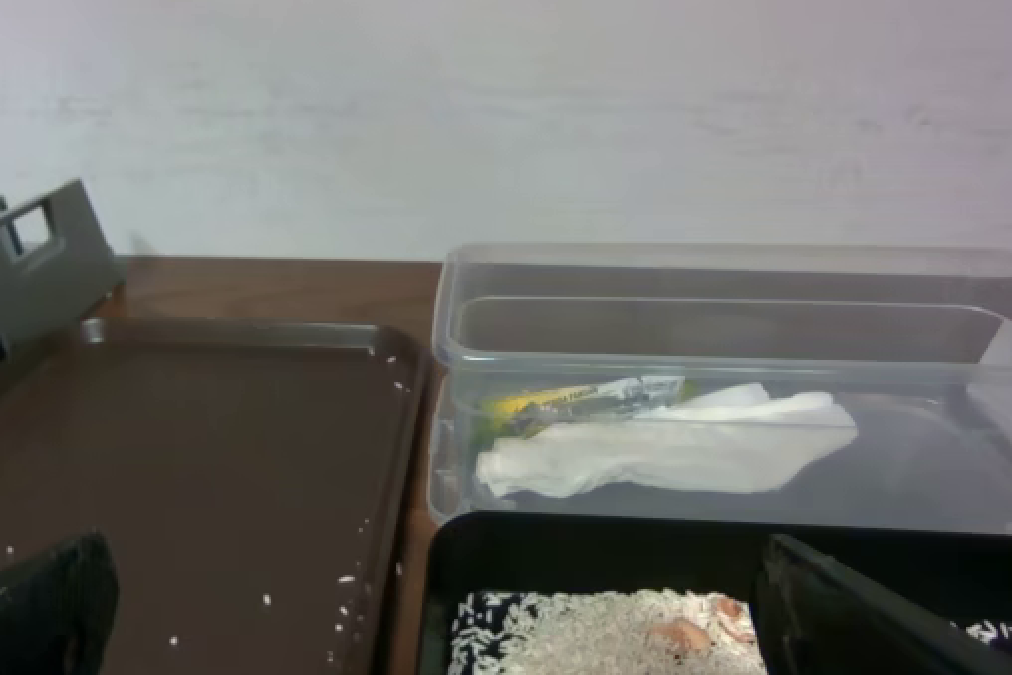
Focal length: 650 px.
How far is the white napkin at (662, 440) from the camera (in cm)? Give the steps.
Actual size ~ 19.0 cm
Edges: (494, 444), (854, 436)
Apparent size = sqrt((854 - 494)**2 + (444 - 436)**2) = 360 px
Depth = focal length * actual size / apparent size = 650 * 19.0 / 360 = 34.3 cm
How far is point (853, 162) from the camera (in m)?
0.53
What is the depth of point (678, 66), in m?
0.52
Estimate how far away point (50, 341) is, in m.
0.49
